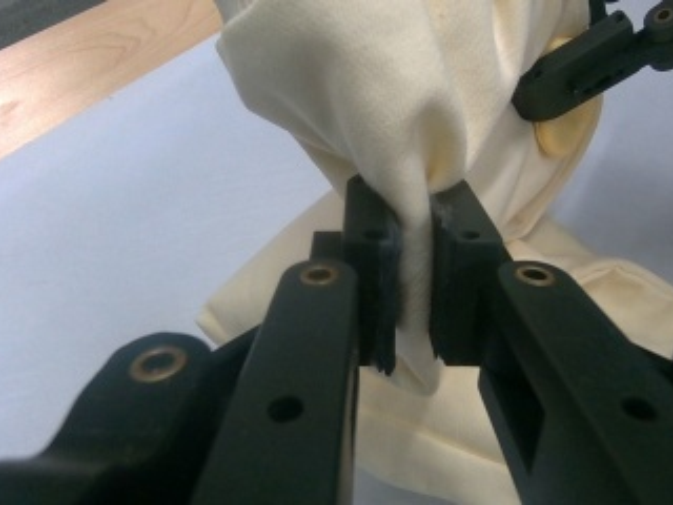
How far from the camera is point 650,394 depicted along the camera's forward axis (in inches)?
2.01

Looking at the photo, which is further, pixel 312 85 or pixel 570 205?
pixel 570 205

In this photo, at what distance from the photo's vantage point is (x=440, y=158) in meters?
0.10

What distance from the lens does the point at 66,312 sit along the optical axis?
193mm

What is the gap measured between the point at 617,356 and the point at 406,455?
11.3 cm

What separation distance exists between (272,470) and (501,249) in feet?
0.19

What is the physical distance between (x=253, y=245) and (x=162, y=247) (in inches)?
1.57

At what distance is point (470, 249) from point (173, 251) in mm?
160

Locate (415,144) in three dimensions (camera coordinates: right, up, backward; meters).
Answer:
(0.017, 0.023, -0.097)

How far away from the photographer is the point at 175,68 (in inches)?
10.57

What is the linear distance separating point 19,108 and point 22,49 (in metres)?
0.05

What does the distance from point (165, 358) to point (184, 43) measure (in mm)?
300

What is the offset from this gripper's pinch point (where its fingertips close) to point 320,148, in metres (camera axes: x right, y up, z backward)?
(-0.017, 0.022, -0.010)

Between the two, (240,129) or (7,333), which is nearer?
(7,333)

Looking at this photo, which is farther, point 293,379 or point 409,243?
point 409,243

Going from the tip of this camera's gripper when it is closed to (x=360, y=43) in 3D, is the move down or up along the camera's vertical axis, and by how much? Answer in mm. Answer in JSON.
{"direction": "up", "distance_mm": 35}

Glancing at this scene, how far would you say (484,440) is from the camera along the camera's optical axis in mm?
145

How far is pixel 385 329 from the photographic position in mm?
94

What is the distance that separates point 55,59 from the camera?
0.29 m

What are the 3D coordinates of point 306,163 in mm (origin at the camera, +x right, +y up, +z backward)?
(-15, 47, -243)

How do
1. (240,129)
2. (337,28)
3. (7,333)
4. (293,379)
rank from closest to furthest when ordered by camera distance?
(293,379) → (337,28) → (7,333) → (240,129)

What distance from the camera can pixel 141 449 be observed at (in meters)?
0.05

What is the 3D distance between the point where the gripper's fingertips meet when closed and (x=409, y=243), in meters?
0.008

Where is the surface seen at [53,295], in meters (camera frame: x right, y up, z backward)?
(-0.116, -0.018, -0.197)

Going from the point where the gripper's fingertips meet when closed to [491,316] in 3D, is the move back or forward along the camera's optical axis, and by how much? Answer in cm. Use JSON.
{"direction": "back", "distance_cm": 2.5}

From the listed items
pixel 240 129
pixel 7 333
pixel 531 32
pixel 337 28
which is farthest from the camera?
pixel 240 129

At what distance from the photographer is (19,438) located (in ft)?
0.55
